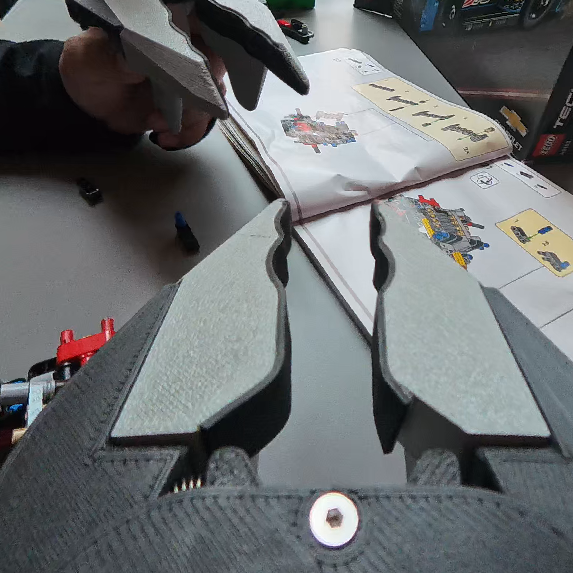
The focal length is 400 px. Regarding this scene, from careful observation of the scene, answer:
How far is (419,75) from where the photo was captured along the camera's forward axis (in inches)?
15.81

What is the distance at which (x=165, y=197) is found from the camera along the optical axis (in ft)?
0.94

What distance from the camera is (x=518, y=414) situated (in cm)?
6.5

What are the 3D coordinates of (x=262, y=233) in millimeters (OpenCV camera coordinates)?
(-6, -16, 114)

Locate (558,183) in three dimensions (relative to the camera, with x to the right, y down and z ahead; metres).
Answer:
(0.209, -0.080, 0.276)

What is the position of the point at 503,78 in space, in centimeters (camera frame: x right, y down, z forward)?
(18.2, -17.5, 29.8)

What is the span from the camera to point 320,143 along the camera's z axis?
0.994 feet

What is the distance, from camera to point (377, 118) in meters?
0.33

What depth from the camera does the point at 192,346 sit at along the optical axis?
8.3 centimetres

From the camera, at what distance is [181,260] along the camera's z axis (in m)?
0.25

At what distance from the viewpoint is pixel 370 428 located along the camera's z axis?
178mm

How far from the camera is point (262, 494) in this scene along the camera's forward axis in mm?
56
